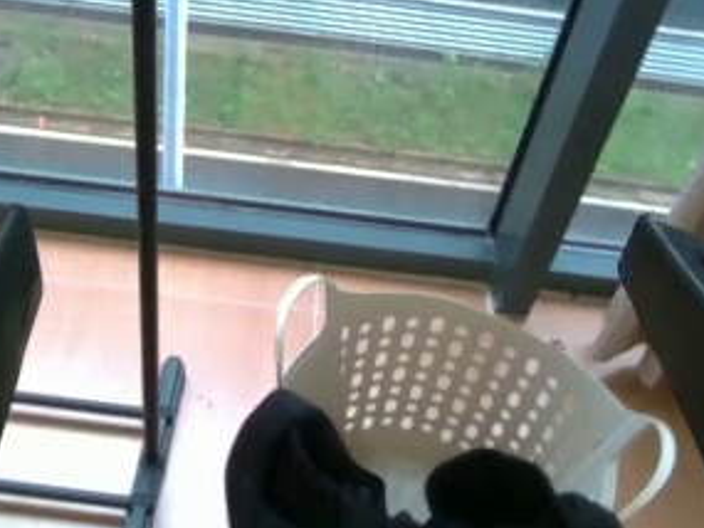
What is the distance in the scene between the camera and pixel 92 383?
122.3 cm

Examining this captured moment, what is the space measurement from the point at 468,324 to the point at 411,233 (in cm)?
45.7

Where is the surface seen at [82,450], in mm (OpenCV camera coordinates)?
(-391, 271, 1129)

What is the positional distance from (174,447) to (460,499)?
498 mm

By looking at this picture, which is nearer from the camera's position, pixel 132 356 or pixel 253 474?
pixel 253 474

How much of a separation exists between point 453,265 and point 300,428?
2.305 feet

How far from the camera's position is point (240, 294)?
1.455m

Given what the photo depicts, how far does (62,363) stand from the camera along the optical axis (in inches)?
48.65

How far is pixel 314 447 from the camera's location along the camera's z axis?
873 millimetres

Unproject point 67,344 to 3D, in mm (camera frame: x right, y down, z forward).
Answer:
(-463, 130, 1268)

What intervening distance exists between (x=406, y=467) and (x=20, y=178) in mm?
884

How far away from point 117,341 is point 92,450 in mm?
215

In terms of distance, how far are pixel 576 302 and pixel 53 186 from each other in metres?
1.001

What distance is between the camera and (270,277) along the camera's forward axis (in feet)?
4.933

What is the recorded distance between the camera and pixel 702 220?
1.233 m

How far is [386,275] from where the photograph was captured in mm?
1505

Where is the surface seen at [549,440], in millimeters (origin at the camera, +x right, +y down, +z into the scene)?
(251, 227, 1055)

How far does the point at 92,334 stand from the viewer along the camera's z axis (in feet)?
4.249

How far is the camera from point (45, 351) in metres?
1.258
